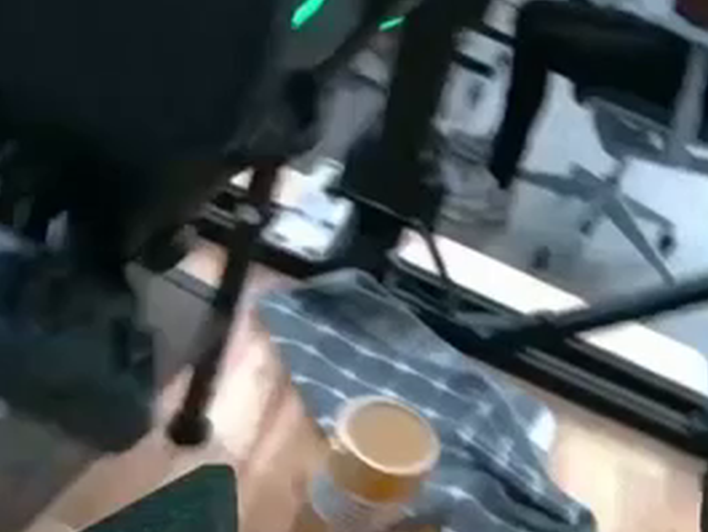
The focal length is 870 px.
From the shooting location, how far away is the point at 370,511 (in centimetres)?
47.1

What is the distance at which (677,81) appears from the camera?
7.763ft

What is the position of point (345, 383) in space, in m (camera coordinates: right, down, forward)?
(-0.006, 0.092, 0.670)

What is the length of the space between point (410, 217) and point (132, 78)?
0.547 meters

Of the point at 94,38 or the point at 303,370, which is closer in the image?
the point at 94,38

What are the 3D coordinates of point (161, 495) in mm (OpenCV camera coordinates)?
(-21, 25, 92)

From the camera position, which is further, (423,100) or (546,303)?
(546,303)

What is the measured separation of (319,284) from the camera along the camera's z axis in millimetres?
738

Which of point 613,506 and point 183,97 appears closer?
point 183,97

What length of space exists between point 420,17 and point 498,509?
1.093 ft

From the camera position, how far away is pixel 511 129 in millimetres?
2764

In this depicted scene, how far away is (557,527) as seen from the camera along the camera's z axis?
600 millimetres

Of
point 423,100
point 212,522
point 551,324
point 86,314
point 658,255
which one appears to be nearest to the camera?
point 212,522

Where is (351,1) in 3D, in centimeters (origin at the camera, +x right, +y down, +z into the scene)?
(0.0, -5.9, 20.2)

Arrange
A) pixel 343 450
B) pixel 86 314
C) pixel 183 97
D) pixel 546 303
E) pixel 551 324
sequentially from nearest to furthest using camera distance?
pixel 183 97 → pixel 86 314 → pixel 343 450 → pixel 551 324 → pixel 546 303

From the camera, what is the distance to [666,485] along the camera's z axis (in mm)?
713

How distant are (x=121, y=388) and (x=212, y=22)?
0.097 m

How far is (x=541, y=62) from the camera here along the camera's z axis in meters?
2.579

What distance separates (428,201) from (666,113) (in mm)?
1957

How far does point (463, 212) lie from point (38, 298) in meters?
2.642

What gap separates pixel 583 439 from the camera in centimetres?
72.9

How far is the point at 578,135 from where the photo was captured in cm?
324.0

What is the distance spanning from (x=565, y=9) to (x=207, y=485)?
2.572m
